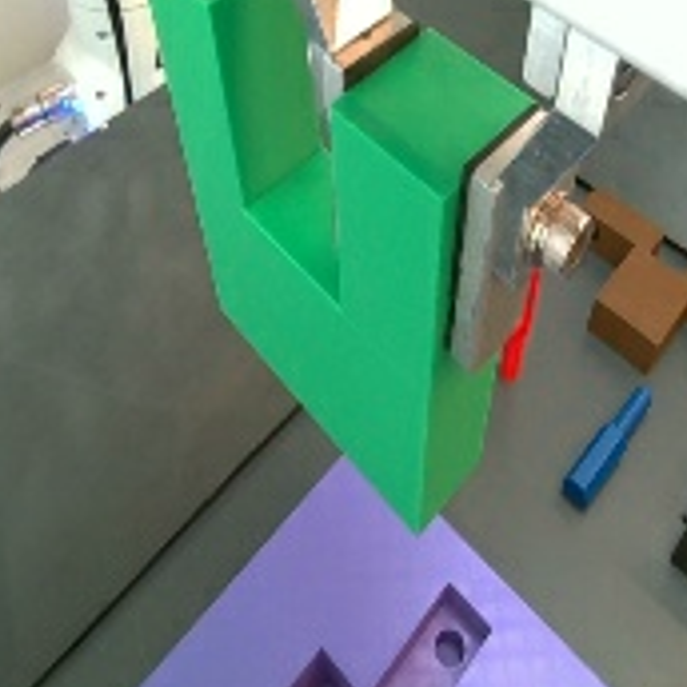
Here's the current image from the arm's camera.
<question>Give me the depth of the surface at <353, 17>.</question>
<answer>Around 0.139 m.</answer>
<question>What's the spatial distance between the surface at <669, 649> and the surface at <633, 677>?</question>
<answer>I'd say 0.031 m.</answer>
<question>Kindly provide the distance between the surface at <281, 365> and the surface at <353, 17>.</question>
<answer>That's roughly 0.105 m.</answer>
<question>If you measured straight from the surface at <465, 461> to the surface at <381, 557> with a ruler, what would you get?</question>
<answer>I get 0.204 m.</answer>
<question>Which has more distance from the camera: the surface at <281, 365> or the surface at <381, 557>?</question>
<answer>It's the surface at <381, 557>.</answer>
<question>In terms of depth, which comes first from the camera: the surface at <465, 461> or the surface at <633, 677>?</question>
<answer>Pretty sure it's the surface at <465, 461>.</answer>
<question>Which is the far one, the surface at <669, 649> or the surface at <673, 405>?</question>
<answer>The surface at <673, 405> lies farther out.</answer>
